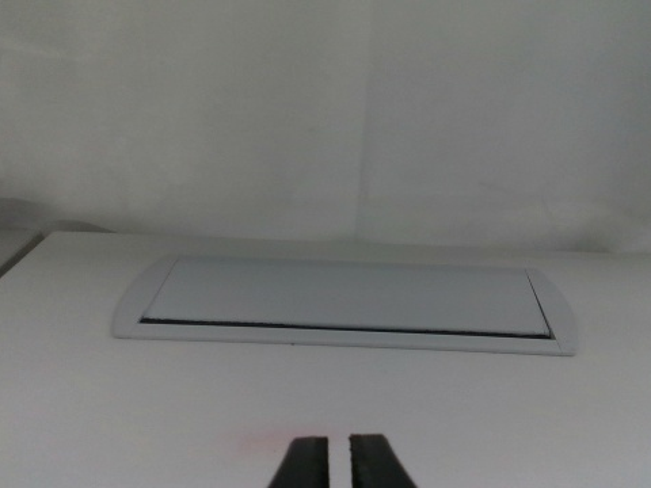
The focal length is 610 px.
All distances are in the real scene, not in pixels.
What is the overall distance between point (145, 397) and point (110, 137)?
0.837ft

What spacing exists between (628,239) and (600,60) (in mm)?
166

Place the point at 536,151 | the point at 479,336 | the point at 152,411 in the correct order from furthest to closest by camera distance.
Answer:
1. the point at 536,151
2. the point at 479,336
3. the point at 152,411

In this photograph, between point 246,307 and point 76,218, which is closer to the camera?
point 246,307

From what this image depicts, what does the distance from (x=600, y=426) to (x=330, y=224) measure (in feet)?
0.941

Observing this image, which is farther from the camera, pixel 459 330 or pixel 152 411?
pixel 459 330

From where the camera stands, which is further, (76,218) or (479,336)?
(76,218)

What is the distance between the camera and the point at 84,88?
516 millimetres

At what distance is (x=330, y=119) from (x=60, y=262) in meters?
0.255

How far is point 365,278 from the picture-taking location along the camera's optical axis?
505 millimetres

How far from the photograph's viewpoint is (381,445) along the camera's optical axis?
0.098m

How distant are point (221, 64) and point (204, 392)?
25.7 cm

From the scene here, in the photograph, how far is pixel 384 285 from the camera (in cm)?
49.6

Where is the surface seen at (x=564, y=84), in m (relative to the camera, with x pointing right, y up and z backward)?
(0.190, 0.127, -0.480)

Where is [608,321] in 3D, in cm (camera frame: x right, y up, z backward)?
(21.1, -5.8, -45.0)

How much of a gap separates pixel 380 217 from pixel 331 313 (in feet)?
0.428

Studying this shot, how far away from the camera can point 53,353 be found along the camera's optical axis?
0.416 meters

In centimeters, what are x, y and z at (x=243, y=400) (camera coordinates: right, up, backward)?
(-4.9, -9.4, -37.2)

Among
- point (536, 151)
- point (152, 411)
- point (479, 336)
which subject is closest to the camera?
point (152, 411)

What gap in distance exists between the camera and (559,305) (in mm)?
470

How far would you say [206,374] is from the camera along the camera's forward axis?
39.3cm

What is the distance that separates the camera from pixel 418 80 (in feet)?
1.588

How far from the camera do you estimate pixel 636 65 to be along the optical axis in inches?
18.44
